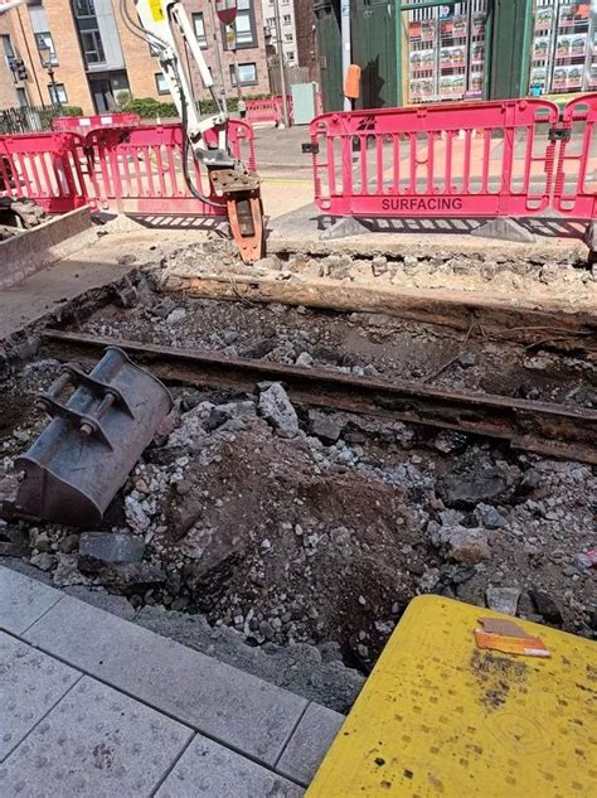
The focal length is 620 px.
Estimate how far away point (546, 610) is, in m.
3.369
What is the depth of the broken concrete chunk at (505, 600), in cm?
339.8
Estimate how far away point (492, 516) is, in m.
4.121
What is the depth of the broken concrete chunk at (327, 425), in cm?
510.9
